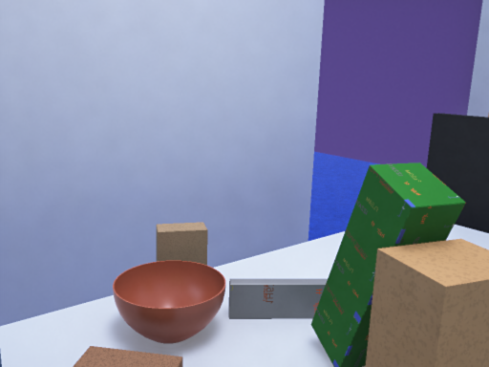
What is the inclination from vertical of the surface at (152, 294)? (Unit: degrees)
35°.
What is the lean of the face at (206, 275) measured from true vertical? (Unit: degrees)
9°.
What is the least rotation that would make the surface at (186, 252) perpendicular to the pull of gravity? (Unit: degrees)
90°.
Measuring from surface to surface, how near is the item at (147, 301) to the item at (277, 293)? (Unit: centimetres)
0.9 cm.
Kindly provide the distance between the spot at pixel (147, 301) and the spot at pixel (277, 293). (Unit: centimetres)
12.2 cm.
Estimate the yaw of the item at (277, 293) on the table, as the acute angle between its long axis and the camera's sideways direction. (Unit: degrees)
4°.
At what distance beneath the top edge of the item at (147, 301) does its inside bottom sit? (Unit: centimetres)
4.6 cm.
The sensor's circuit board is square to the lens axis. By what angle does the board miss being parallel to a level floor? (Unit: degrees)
77°.
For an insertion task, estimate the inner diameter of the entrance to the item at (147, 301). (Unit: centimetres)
9.5 cm.
